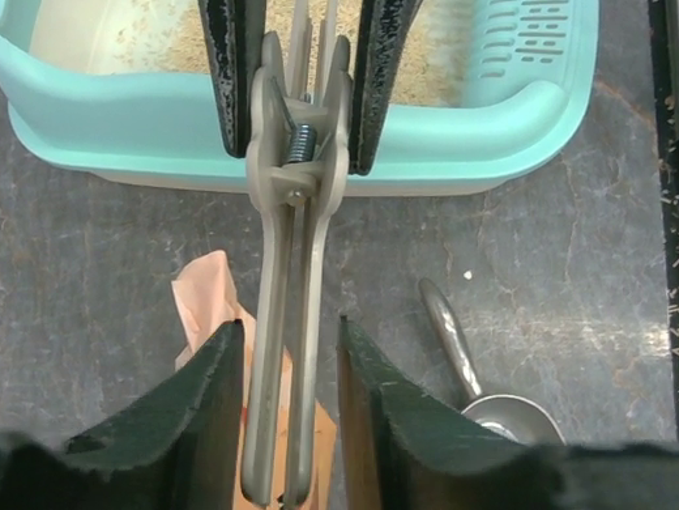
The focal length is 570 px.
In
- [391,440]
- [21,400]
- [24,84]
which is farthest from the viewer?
[21,400]

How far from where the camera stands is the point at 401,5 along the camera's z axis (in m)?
0.10

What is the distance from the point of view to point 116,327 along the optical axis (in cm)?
48.7

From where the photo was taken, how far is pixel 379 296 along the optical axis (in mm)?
474

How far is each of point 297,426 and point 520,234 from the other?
0.41 meters

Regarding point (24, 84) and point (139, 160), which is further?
point (139, 160)

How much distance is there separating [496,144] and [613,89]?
195mm

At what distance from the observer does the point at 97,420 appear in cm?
46.3

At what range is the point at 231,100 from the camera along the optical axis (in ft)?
0.37

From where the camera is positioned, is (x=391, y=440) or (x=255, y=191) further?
(x=255, y=191)

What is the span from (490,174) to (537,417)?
173 millimetres

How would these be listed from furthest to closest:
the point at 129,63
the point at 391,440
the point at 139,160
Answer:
the point at 129,63
the point at 139,160
the point at 391,440

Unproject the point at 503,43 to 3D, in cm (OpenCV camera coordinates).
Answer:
(11.8, -15.3, 41.9)

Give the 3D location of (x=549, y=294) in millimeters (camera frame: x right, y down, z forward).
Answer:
(166, 32, 462)

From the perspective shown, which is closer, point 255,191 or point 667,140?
point 255,191

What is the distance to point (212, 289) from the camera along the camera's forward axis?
13.20 inches

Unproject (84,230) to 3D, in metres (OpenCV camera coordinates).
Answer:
(-0.243, -0.023, 0.519)

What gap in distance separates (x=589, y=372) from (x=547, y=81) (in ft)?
0.71

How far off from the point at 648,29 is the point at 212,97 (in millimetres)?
406

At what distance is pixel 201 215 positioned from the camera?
1.682 ft

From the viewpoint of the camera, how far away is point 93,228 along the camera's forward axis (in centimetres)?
52.0

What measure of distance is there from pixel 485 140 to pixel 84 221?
0.37 meters

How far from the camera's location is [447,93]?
519 millimetres
